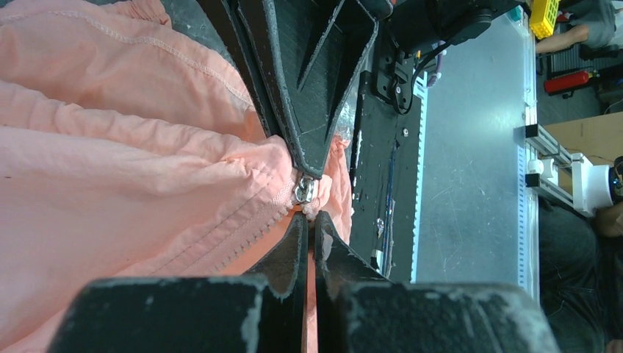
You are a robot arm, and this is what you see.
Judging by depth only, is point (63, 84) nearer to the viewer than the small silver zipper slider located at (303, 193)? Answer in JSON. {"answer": false}
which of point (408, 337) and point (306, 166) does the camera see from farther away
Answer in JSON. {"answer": "point (306, 166)"}
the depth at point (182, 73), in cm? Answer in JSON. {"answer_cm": 24.1}
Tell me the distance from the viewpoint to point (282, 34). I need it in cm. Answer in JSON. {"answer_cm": 12.9}
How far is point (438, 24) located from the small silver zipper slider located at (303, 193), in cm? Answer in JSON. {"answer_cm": 31.6}
